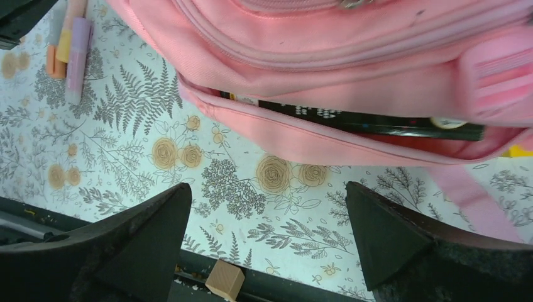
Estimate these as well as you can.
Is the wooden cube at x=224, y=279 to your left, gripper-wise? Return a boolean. True
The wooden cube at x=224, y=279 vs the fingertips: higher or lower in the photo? Lower.
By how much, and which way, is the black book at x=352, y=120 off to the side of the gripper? Right 5.1 cm.
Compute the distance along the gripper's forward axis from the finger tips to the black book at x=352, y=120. Roughly 3.8 cm.
